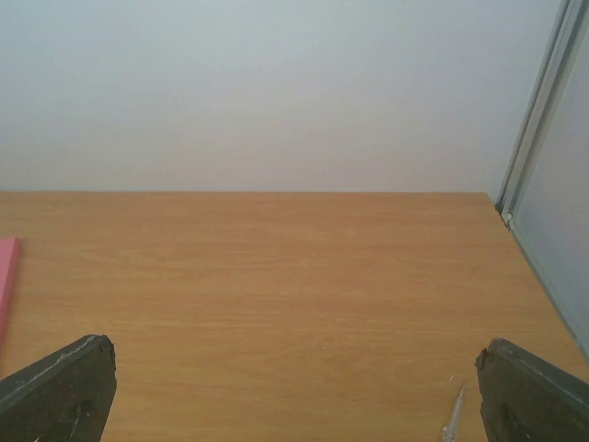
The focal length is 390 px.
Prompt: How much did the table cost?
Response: Can't tell from the photo

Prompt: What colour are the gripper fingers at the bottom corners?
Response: The gripper fingers are dark grey or black.

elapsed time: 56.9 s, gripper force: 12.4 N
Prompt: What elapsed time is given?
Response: 56.9 s

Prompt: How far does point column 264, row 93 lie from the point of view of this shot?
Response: 621 millimetres

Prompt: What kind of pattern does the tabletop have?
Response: A wood grain

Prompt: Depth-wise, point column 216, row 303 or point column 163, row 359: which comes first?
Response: point column 163, row 359

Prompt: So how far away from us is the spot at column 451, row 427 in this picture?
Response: 374 millimetres

